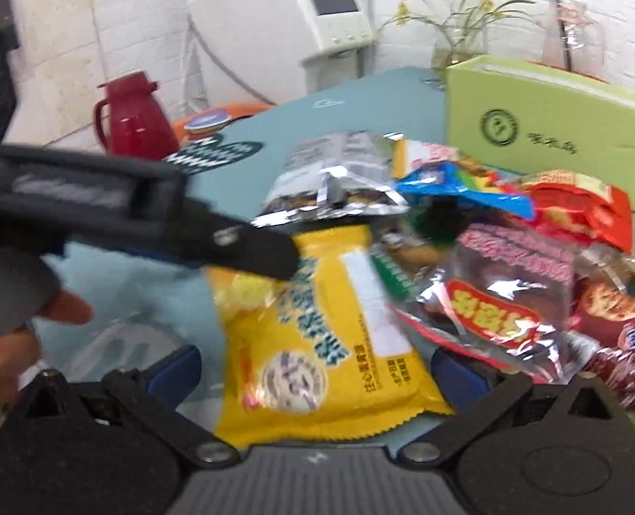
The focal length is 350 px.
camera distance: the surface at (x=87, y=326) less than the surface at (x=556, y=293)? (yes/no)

No

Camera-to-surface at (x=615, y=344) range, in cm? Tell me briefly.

It's 11.1 cm away.

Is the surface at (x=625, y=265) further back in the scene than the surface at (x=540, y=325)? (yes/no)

Yes

